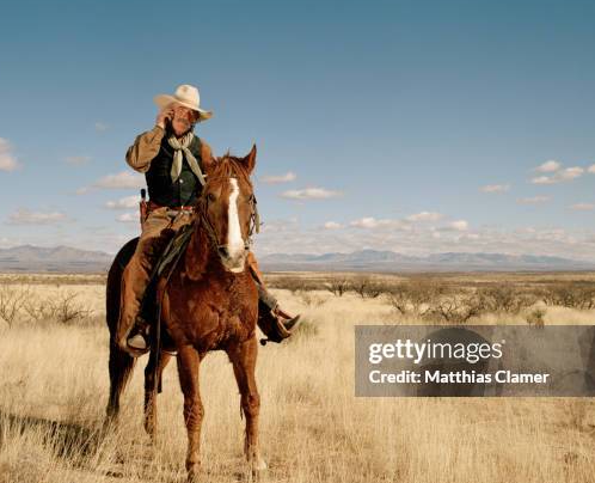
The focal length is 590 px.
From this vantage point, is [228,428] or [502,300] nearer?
[228,428]

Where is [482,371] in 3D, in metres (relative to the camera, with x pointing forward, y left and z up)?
(11.41, -3.59, -2.53)

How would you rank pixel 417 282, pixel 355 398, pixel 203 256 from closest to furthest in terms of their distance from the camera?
1. pixel 203 256
2. pixel 355 398
3. pixel 417 282

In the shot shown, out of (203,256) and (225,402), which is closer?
(203,256)

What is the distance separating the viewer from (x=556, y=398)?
982 centimetres

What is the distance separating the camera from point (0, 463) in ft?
17.0

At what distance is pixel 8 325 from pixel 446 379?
11902mm

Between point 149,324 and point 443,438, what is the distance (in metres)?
3.44

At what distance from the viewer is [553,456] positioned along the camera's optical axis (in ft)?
21.2

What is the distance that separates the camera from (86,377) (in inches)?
374

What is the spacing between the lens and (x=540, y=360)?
481 inches

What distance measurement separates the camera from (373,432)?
276 inches

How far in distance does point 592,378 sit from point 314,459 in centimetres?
686

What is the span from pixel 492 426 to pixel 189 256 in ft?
17.1

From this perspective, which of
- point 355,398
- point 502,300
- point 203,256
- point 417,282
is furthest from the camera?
point 417,282

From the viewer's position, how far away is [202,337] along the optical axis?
16.5ft

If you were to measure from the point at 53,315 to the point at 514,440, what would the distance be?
14.1 meters

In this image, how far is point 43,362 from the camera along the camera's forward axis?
10305 mm

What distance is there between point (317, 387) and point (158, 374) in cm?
401

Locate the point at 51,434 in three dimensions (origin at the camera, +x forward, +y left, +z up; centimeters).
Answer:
(660, 281, -221)

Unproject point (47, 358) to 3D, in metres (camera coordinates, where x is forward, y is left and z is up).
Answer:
(10.83, 4.68, -2.18)

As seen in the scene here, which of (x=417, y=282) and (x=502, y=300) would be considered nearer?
(x=502, y=300)

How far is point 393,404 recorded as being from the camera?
8.39 meters
